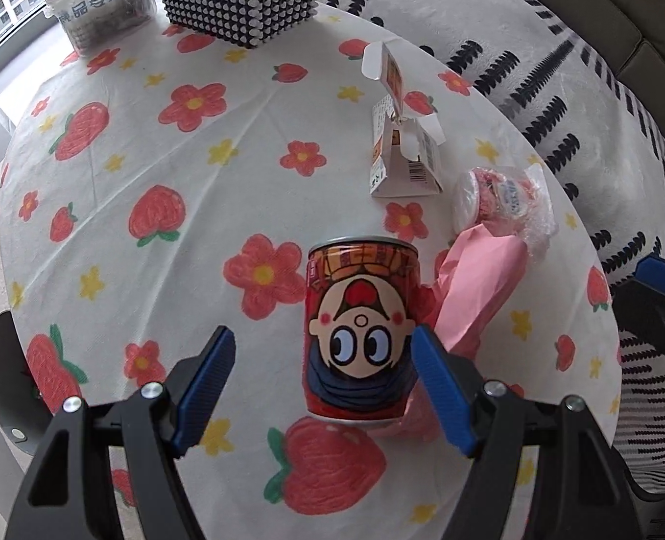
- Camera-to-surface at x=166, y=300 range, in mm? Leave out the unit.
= 181
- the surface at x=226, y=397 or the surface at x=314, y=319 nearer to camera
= surface at x=314, y=319
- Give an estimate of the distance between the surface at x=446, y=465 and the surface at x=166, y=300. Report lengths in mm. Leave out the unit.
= 232
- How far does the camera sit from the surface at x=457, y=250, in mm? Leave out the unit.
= 160
